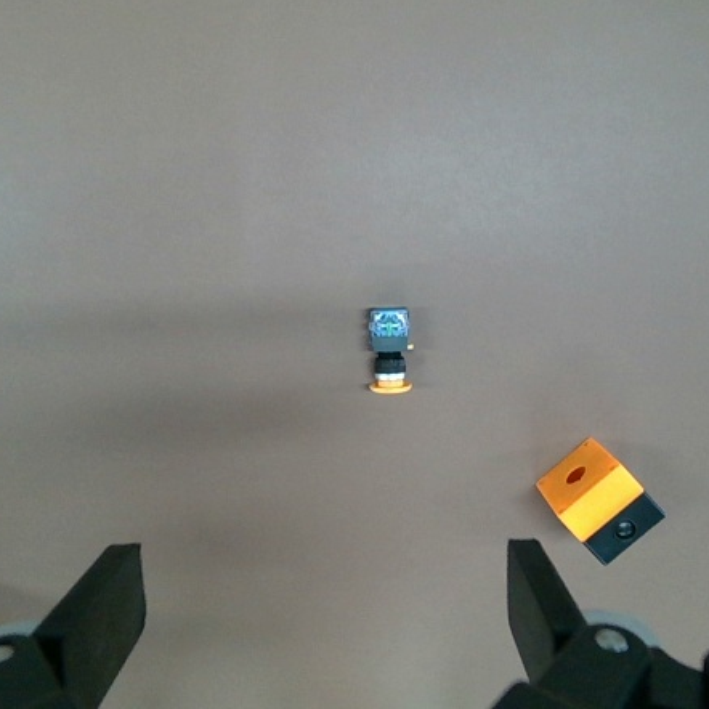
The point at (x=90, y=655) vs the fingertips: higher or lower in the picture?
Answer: lower
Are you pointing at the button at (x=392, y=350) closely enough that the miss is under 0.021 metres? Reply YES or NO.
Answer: NO
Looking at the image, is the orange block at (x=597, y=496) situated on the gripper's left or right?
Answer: right
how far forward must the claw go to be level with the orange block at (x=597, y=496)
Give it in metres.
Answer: 0.353 metres
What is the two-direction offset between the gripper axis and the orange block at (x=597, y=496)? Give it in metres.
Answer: 0.213 metres right and 0.128 metres down
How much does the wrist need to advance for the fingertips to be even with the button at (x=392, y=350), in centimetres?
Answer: 39.8 centimetres
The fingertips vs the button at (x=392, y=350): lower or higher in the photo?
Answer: lower
